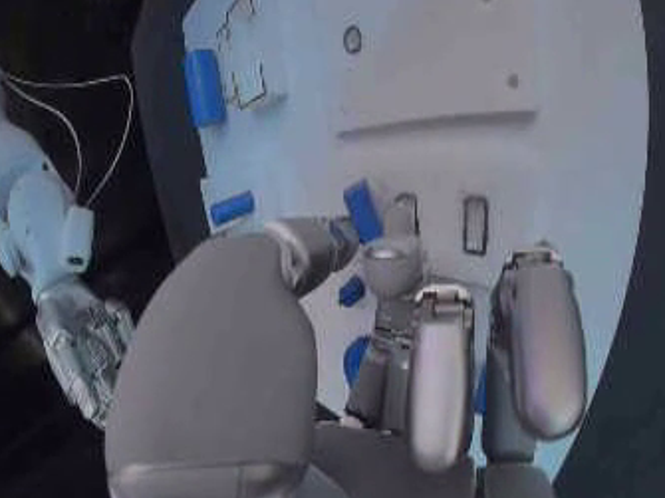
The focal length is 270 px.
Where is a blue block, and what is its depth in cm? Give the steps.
Pixel: (203, 80)
Endpoints: (198, 50), (210, 126)
Apparent size = sqrt((210 - 198)**2 + (126 - 50)**2) = 77 px
Actual size ~ 6.0 cm
Distance = focal length * actual size / apparent size = 270 * 6.0 / 77 = 21.0 cm
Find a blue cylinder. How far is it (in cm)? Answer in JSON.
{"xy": [239, 205], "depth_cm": 22.8}
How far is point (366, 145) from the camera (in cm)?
15.1
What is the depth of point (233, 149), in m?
0.242
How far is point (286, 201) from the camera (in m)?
0.212
